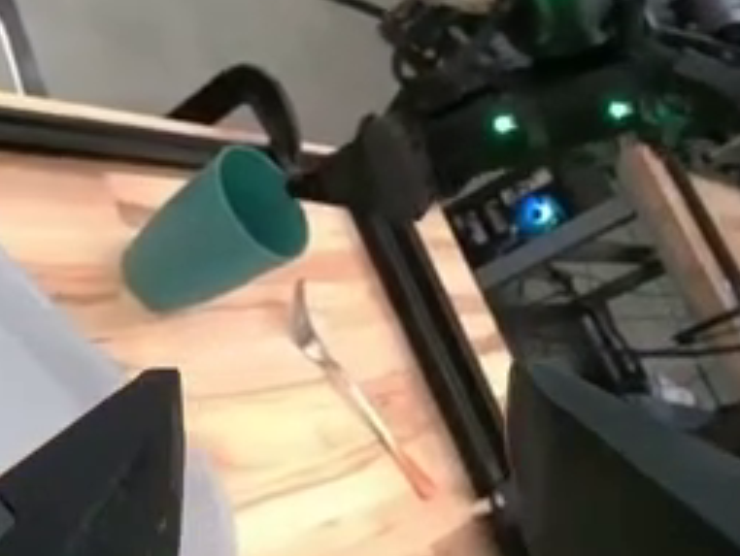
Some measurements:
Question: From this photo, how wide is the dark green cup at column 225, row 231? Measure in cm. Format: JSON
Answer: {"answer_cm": 7.0}

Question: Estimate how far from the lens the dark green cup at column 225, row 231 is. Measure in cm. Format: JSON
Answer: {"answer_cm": 54.4}

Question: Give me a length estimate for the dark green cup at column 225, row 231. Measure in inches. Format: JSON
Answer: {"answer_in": 4.7}

